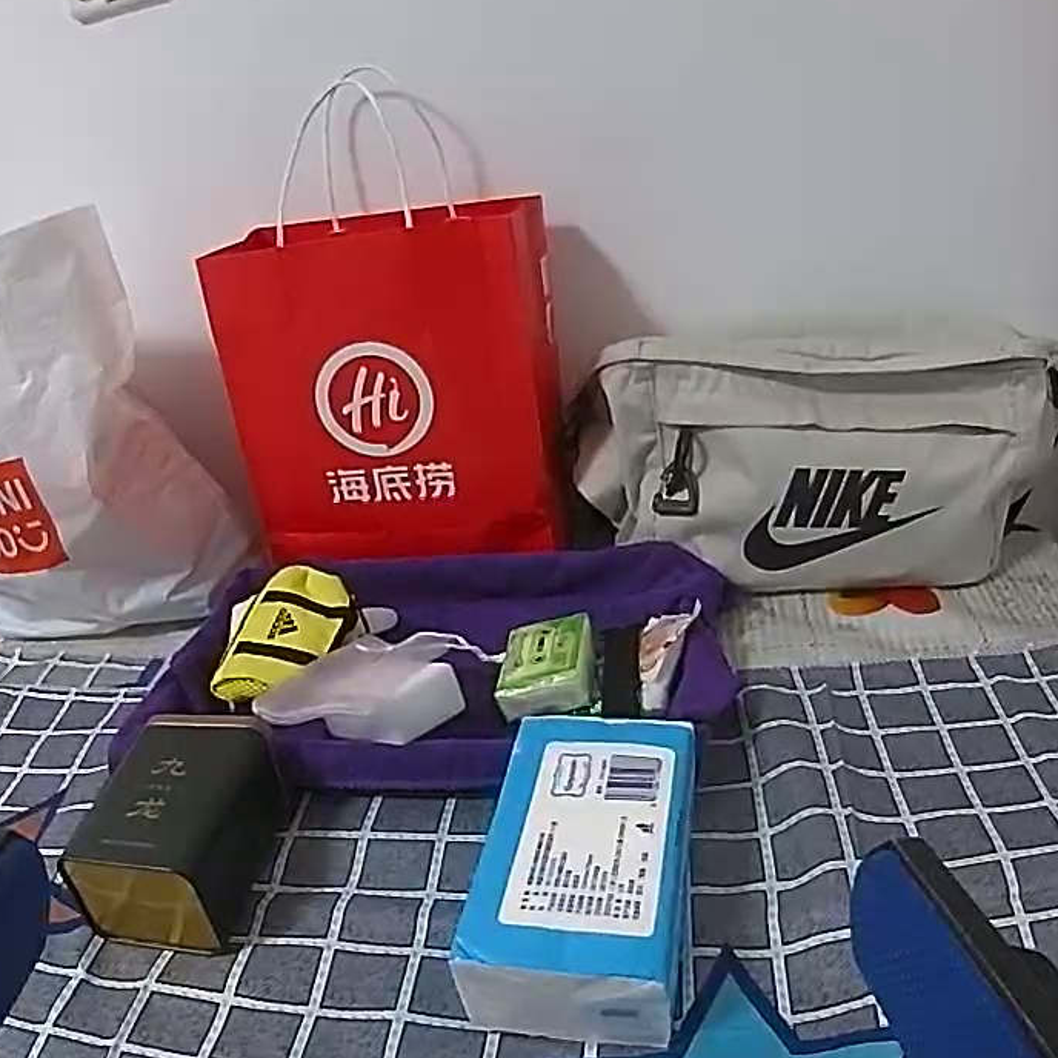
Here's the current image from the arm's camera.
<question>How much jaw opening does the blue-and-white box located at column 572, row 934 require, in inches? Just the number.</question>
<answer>4</answer>
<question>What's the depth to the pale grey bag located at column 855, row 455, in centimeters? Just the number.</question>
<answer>60</answer>
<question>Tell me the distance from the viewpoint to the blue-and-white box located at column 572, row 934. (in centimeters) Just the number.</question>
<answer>36</answer>
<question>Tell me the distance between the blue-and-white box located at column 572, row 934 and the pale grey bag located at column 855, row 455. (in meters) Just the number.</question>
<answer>0.40</answer>
